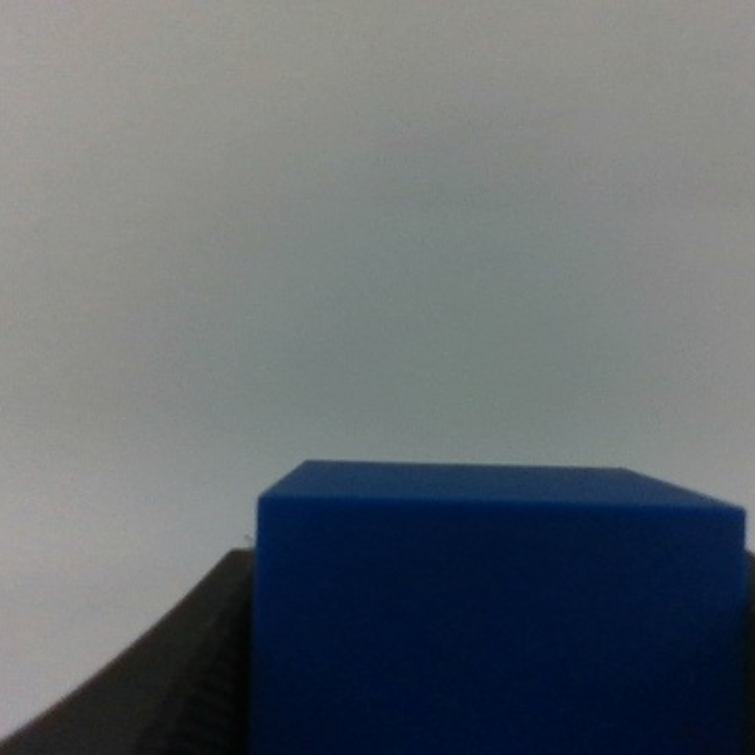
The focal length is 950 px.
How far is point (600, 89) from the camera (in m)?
0.307
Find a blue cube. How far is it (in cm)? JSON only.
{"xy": [500, 611], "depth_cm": 10.7}
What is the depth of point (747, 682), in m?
0.102
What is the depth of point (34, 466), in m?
0.290
